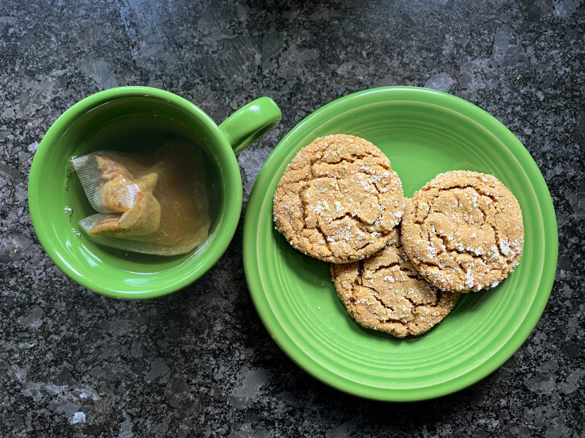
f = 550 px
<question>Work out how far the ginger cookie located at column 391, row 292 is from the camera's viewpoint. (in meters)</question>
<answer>0.280</answer>
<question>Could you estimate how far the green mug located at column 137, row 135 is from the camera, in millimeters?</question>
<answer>259</answer>
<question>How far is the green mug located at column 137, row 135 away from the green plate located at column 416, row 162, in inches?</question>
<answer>5.6</answer>
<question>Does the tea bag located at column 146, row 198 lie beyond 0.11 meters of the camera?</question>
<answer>Yes</answer>
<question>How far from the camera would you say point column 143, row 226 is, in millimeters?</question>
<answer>255</answer>
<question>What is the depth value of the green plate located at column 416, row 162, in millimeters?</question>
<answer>288</answer>
